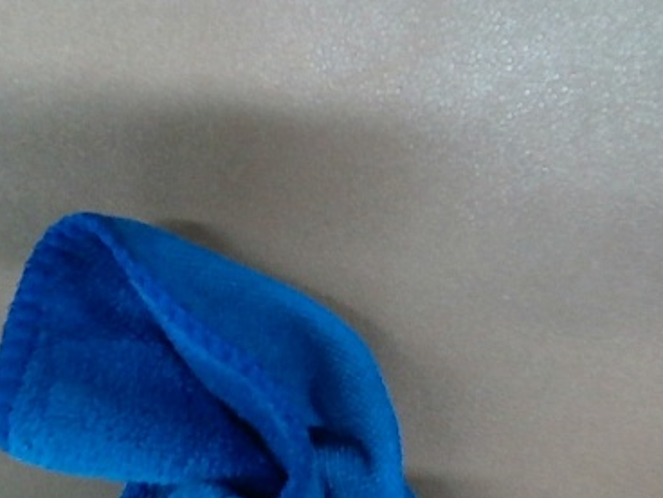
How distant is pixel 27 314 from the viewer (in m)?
0.128

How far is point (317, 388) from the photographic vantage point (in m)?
0.133

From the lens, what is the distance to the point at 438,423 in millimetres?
154

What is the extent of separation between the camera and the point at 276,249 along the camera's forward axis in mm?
147

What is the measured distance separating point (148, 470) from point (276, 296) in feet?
0.129

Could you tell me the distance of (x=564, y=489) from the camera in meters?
0.157

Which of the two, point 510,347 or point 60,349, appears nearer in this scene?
point 60,349

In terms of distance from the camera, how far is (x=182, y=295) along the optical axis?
0.130 meters

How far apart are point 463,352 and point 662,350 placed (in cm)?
4.3

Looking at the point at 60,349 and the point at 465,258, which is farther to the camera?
the point at 465,258

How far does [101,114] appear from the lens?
142 millimetres

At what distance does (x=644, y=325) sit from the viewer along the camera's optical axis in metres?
0.149

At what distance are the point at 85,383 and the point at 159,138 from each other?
5.1 cm

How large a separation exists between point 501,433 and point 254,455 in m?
0.059

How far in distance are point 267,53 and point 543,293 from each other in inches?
2.97

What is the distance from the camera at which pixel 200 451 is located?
0.411 feet

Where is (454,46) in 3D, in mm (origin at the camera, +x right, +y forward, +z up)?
(24, 139, 39)

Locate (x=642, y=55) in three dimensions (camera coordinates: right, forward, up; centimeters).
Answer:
(6.1, 13.9, 3.8)

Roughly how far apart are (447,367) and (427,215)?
0.110 ft

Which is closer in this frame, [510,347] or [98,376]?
[98,376]

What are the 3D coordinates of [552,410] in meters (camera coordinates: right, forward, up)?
(0.049, 0.153, -0.036)
